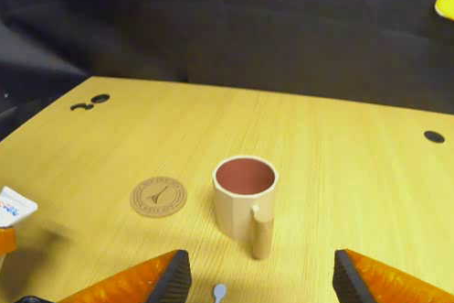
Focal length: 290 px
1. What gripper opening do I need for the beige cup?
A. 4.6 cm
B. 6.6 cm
B
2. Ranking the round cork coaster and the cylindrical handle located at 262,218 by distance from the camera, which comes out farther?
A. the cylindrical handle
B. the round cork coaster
B
